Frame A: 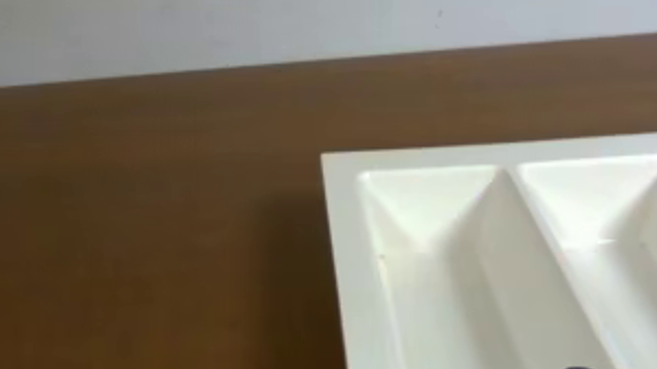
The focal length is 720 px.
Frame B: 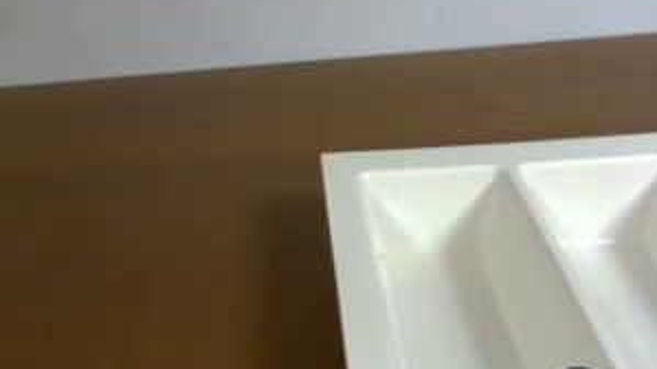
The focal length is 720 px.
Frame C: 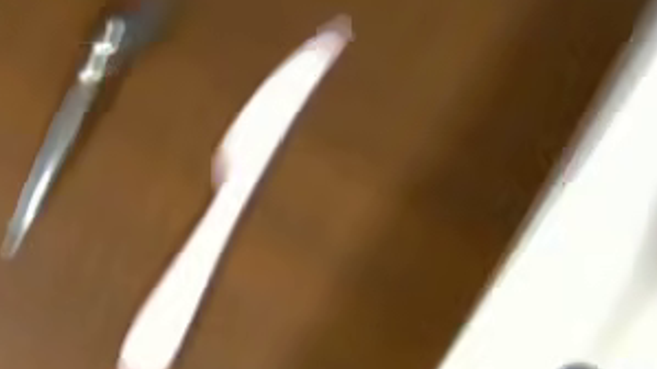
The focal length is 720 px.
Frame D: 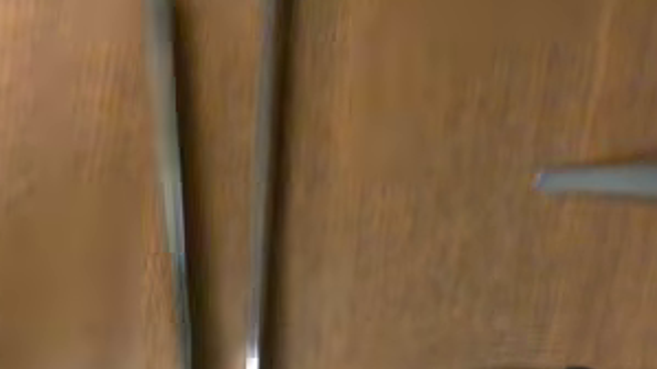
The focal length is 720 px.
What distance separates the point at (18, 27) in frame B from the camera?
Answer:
57.0 cm
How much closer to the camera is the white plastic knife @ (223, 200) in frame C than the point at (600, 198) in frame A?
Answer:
6.9 cm
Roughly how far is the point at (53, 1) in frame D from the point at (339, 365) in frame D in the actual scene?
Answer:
14.5 cm
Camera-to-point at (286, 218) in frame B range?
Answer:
42.1 cm
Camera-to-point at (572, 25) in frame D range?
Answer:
22.4 cm
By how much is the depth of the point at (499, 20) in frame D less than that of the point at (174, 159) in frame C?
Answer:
9.7 cm
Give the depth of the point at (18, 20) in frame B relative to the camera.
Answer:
56.7 cm
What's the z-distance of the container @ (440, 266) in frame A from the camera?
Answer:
38.7 cm
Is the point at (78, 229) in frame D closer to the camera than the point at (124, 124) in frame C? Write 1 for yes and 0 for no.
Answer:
1
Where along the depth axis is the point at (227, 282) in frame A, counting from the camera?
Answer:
37.4 cm
